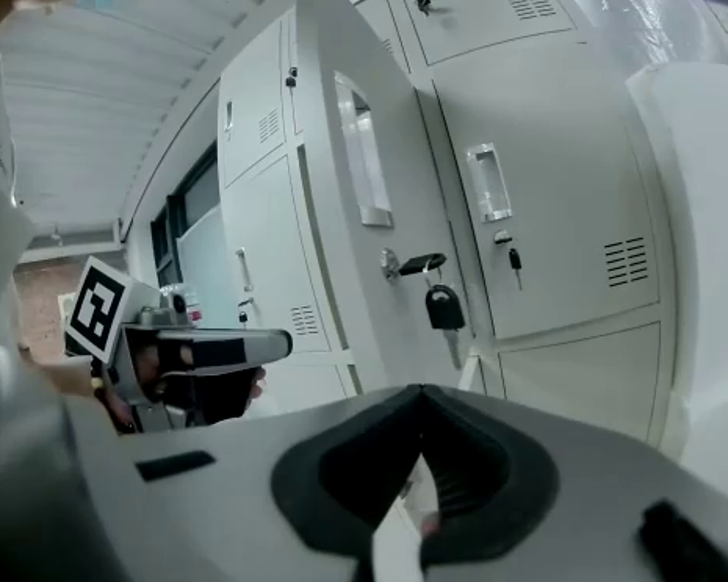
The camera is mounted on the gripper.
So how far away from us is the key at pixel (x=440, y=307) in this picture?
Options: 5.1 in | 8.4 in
5.1 in
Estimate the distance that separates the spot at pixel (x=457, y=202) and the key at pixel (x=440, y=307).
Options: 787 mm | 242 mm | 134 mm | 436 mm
242 mm
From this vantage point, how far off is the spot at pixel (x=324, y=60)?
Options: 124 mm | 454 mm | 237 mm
124 mm
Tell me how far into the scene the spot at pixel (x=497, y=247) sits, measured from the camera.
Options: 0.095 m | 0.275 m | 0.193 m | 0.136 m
0.275 m
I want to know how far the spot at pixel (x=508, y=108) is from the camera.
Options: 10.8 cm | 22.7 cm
22.7 cm
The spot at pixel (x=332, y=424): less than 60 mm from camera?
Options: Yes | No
No
